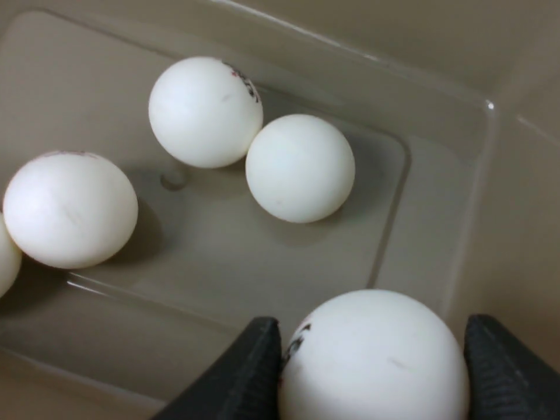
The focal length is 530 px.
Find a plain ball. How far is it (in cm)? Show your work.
Location: (71, 199)
Endpoints: (70, 152), (70, 268)
Apparent size = 268 − 152 = 116 px
Actual size ≈ 3.7 cm
Depth = focal length × actual size ÷ apparent size = 530 × 3.7 ÷ 116 = 16.9 cm
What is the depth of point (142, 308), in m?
0.190
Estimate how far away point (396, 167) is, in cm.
22.4
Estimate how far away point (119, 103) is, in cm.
21.1
